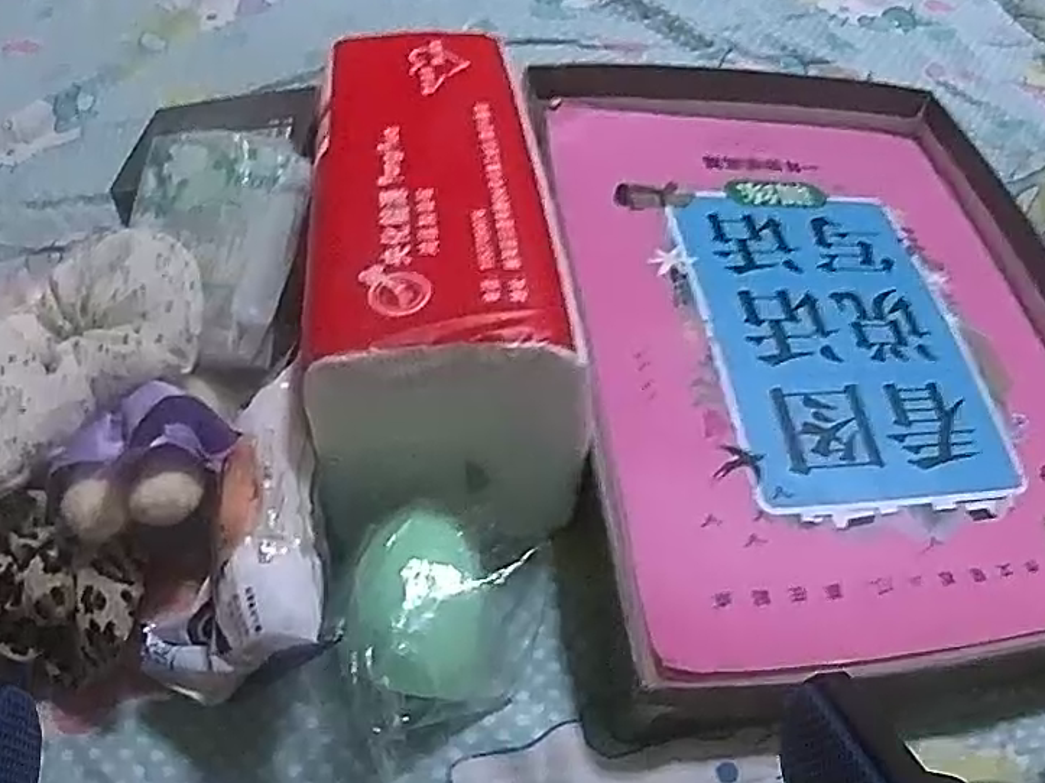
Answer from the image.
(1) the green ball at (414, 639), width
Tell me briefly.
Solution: Close to 37 millimetres.
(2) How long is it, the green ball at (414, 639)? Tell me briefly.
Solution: close to 53 millimetres
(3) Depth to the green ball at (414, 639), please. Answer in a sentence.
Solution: It's about 227 millimetres away.
